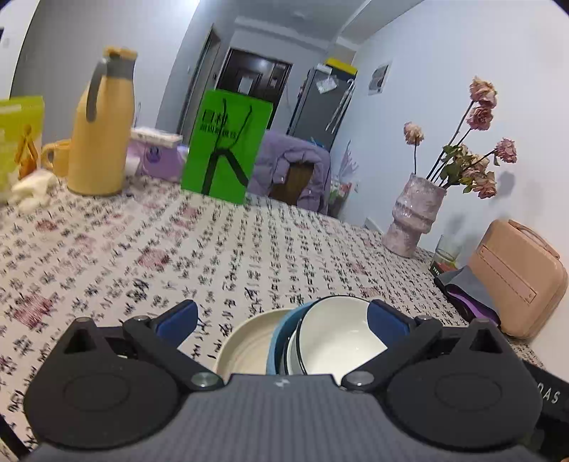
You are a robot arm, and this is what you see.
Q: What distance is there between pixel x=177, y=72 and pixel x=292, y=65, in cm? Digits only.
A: 256.3
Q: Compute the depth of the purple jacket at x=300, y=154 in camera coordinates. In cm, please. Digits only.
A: 134.6
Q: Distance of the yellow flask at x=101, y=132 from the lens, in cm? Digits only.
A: 41.2
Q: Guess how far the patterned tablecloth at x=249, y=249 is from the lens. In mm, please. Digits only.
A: 502
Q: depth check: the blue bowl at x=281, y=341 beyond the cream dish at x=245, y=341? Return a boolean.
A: False
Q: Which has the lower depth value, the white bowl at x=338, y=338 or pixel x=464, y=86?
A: white bowl at x=338, y=338
